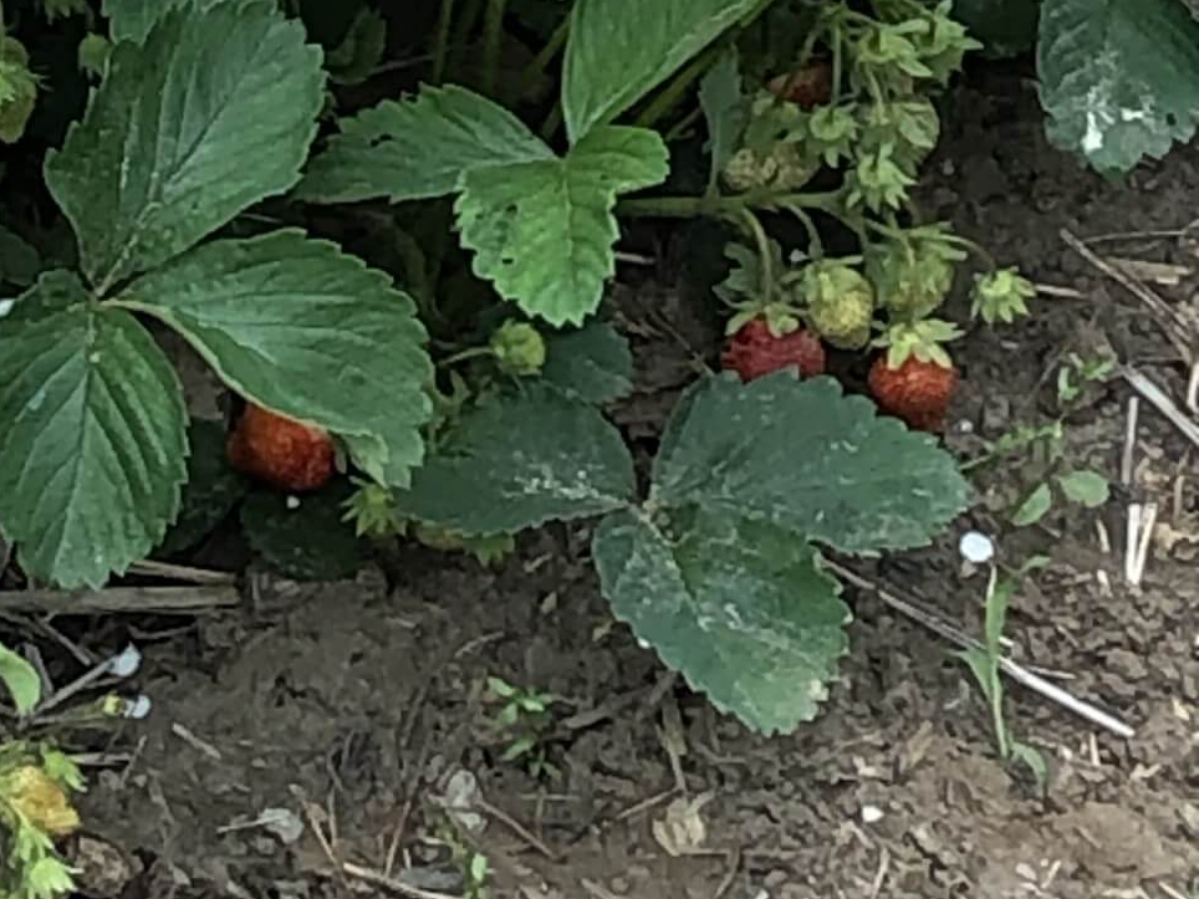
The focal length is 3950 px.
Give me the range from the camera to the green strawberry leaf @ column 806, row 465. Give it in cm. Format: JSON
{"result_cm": 100.3}

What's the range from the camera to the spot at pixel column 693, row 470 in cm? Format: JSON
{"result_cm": 101.4}

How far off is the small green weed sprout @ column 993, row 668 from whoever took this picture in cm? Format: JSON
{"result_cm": 103.8}

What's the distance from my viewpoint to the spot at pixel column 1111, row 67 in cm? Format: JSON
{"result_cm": 105.1}

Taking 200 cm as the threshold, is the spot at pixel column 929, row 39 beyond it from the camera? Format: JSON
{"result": false}

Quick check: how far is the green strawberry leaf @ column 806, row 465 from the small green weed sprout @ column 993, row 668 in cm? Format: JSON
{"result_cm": 8.3}

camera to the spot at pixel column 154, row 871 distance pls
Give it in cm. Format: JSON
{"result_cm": 99.8}

